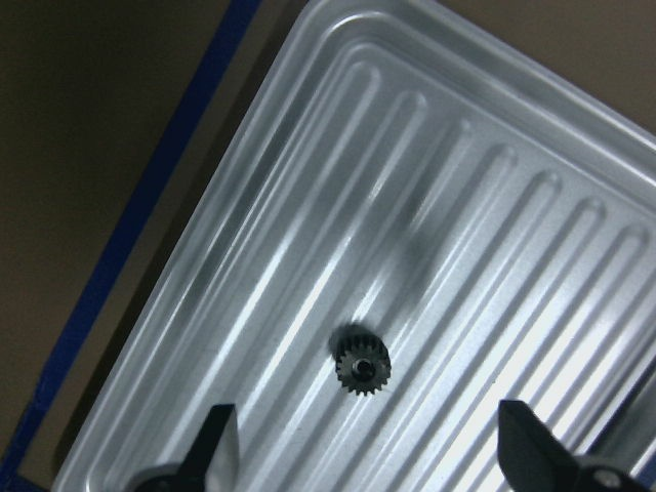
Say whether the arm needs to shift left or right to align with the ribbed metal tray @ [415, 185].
right
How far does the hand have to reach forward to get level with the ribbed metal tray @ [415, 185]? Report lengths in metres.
approximately 0.036 metres
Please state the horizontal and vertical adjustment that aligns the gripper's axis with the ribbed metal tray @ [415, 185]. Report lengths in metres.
0.022 metres right, 0.078 metres up
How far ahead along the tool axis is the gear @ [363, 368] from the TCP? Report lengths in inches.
approximately 1.3 inches
